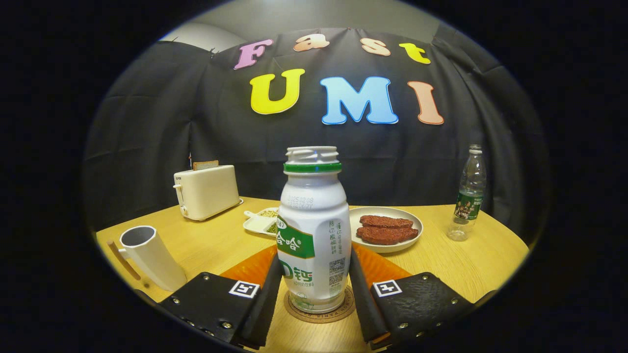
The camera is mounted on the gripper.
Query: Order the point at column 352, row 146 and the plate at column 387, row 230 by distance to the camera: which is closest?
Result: The plate at column 387, row 230
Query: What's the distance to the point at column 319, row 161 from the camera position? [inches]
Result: 4.0 in
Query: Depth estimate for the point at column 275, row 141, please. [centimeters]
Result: 80.4 cm
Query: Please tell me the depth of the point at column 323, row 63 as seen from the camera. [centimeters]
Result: 64.8 cm
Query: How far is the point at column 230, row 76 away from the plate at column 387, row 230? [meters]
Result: 1.399 m
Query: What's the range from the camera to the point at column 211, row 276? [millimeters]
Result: 65 mm
